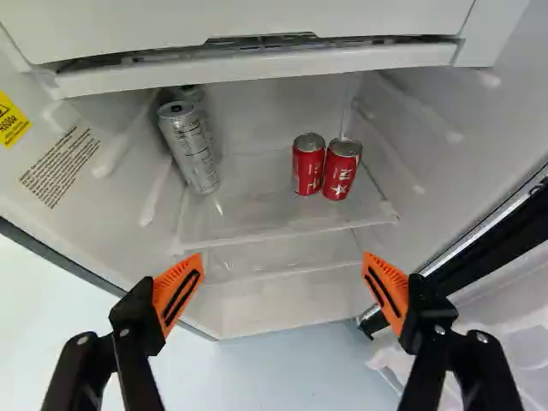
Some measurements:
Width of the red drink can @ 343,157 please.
0.051 m.
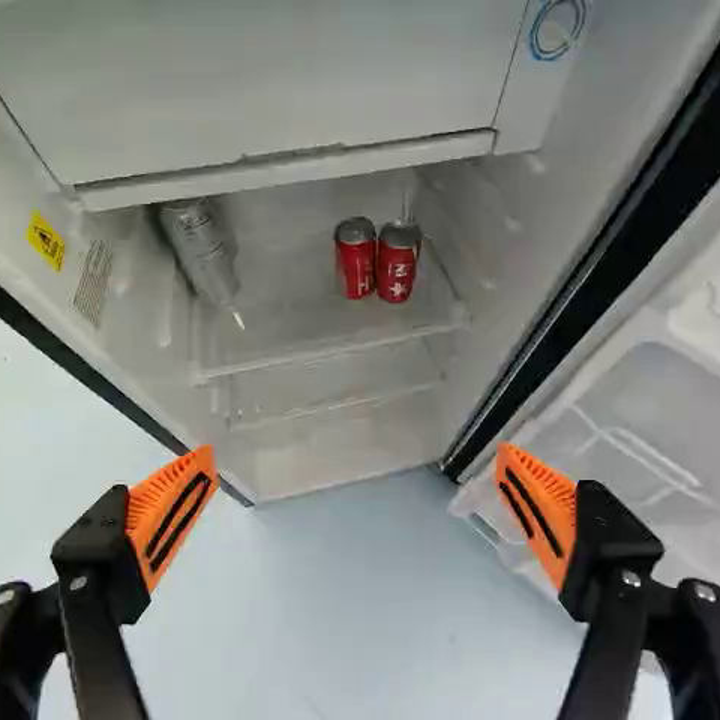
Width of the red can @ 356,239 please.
0.050 m.
